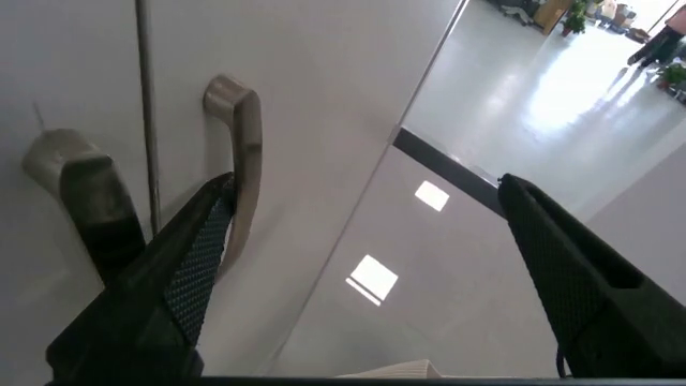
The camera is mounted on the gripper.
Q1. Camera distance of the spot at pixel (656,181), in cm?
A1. I'd estimate 109.0cm.

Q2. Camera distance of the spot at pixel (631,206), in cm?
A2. I'd estimate 109.0cm.

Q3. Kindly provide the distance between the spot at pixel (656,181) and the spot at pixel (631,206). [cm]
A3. Looks like 10.8cm.

